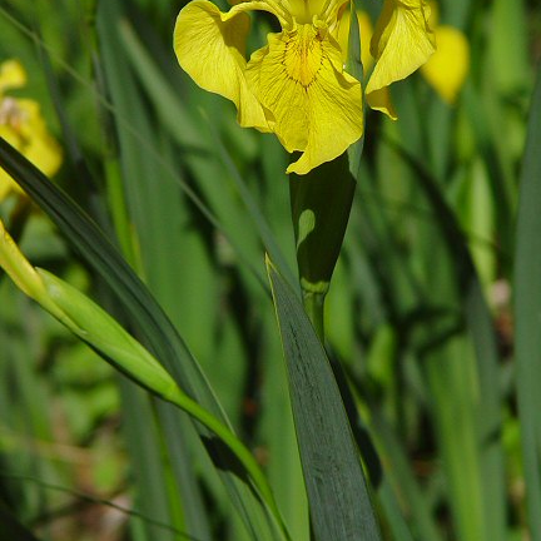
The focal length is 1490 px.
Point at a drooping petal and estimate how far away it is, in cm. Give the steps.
Location: (307, 94)
Endpoints: (284, 31), (331, 159)
Size in pixels = sqrt((331 - 284)**2 + (159 - 31)**2) = 136 px
True size ~ 4.3 cm
Distance from the camera = focal length * true size / size in pixels = 1490 * 4.3 / 136 = 47.1 cm
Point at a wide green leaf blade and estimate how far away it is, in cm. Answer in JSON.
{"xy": [539, 337], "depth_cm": 58.5}
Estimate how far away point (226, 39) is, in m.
0.49
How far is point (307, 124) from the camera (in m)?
0.47
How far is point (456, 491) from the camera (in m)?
0.75
